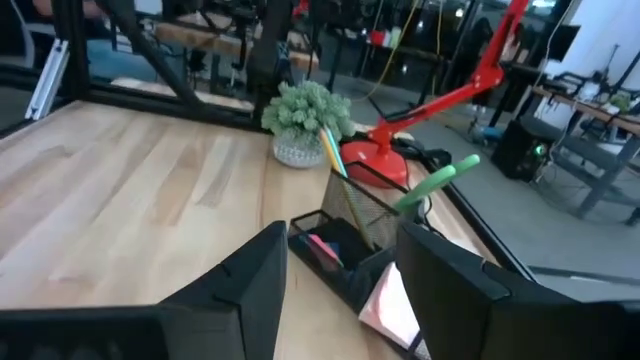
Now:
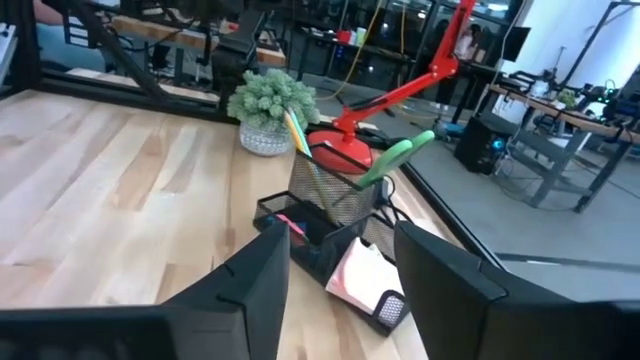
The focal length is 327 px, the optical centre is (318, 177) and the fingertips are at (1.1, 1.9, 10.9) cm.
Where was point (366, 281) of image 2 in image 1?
[402, 313]
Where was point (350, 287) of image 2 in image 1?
[385, 318]
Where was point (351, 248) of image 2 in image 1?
[386, 274]
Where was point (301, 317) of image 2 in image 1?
[332, 348]
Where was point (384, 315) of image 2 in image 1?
[421, 352]
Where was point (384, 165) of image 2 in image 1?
[425, 191]
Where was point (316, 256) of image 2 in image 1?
[350, 282]
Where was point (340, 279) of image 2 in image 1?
[374, 309]
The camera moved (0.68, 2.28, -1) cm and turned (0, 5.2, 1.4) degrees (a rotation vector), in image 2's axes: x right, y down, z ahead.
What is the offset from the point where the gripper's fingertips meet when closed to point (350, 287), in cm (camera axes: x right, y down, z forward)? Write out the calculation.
Match in image 1: (385, 318)
Lens distortion: small
Without the rotation = (385, 318) rotated by (0, -5.2, -1.4) degrees = (358, 315)
Disparity in y = 315 - 287 = 28 px
Pixels from centre = 315 - 177 = 138 px
Depth = (focal length * move down - pixels from centre * move ahead) / disparity = (327 * 2.28 - 138 * (-1)) / 28 = (745.56 - (-138)) / 28 = 883.56 / 28 = 31.6 cm
Right of the camera = (x - centre x) * depth / focal length = (350 - 318) * 31.6 / 327 = 3.1 cm
Down from the camera = (y - centre y) * depth / focal length = (287 - 177) * 31.6 / 327 = 10.6 cm
Offset = (right, down, depth) - fingertips = (3.1, 10.6, 31.6) - (1.1, 1.9, 10.9) = (2.0, 8.7, 20.7) cm
If I closed now, would that point be between the fingertips? no
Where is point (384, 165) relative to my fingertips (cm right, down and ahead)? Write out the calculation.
Match in image 1: (425, 191)
Lens distortion: small
Without the rotation = (425, 191) rotated by (0, -5.2, -1.4) degrees = (393, 188)
Disparity in y = 188 - 165 = 23 px
Pixels from centre = 188 - 177 = 11 px
Depth = (focal length * move down - pixels from centre * move ahead) / disparity = (327 * 2.28 - 11 * (-1)) / 23 = (745.56 - (-11)) / 23 = 756.56 / 23 = 32.9 cm
Right of the camera = (x - centre x) * depth / focal length = (384 - 318) * 32.9 / 327 = 6.6 cm
Down from the camera = (y - centre y) * depth / focal length = (165 - 177) * 32.9 / 327 = -1.2 cm
Offset = (right, down, depth) - fingertips = (6.6, -1.2, 32.9) - (1.1, 1.9, 10.9) = (5.5, -3.1, 22.0) cm
If I closed now, would that point be between the fingertips? no
